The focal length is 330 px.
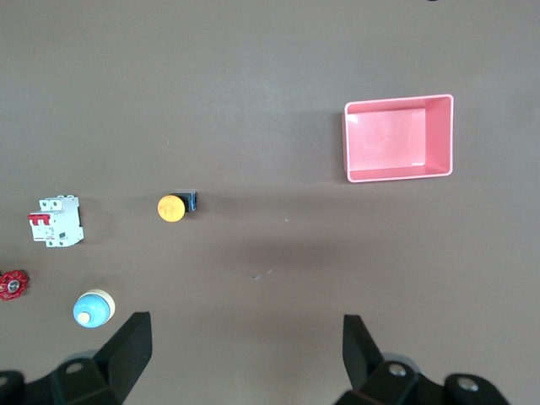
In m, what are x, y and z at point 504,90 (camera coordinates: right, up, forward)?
(0.350, 0.170, 0.487)

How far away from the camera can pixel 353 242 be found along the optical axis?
54.0cm

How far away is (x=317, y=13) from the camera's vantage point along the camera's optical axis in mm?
478

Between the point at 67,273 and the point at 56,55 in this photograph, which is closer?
the point at 56,55

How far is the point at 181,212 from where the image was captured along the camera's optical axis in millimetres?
462

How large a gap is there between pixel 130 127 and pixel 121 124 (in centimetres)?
1.4

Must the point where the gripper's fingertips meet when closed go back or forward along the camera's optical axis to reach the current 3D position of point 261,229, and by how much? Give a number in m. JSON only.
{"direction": "forward", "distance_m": 0.378}

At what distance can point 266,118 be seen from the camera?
1.669 feet

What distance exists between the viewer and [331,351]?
0.578 m

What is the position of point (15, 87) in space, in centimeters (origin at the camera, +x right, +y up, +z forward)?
(-40.8, 18.5, 51.5)

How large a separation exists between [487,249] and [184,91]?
0.551m

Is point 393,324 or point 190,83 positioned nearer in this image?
point 190,83

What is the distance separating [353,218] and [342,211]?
23 millimetres

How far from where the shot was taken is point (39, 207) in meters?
0.550

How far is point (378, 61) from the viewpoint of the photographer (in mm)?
487

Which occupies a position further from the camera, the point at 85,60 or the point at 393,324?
the point at 393,324

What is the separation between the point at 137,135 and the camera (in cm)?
52.1

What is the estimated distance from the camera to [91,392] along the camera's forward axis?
0.093 metres

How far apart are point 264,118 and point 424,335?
18.11 inches

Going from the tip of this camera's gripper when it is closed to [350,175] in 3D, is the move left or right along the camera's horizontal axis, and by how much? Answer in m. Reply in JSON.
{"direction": "right", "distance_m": 0.126}

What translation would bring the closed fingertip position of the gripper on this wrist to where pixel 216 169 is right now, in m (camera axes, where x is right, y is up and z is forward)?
(-0.079, 0.116, 0.363)

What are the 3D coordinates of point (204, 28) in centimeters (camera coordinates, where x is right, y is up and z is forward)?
(-10.2, 26.4, 48.8)

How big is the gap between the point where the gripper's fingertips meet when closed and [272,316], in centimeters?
42.9

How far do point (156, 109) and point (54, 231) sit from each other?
243mm

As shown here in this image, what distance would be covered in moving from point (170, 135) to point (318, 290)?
1.163 feet
